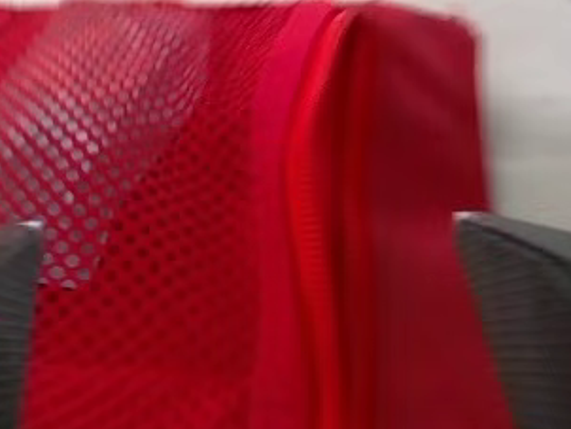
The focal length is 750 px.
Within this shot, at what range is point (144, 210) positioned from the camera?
17.6cm

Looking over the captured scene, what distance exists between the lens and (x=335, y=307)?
16.2 cm

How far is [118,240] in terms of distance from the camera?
6.68 inches

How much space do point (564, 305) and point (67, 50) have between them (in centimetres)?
16.4

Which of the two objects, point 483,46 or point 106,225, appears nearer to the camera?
point 106,225

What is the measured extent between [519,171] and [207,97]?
0.085 m

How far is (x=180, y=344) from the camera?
15.7 cm

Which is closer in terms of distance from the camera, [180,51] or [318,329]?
[318,329]

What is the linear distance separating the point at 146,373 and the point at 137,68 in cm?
8.8

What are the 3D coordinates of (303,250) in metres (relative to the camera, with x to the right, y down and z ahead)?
(0.004, 0.008, 0.169)

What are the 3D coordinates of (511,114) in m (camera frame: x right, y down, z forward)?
(0.064, -0.029, 0.220)

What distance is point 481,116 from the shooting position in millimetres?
211

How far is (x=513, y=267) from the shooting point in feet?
0.304

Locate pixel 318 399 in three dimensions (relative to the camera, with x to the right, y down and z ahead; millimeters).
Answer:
(6, 36, 149)

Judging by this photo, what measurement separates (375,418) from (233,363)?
0.098 feet

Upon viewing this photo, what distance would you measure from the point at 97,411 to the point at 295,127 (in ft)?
0.273

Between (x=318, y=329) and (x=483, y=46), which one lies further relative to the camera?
(x=483, y=46)

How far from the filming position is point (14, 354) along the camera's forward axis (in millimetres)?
84

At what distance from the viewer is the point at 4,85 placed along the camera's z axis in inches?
8.03

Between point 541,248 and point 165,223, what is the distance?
10.4cm

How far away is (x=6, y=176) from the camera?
7.09 inches
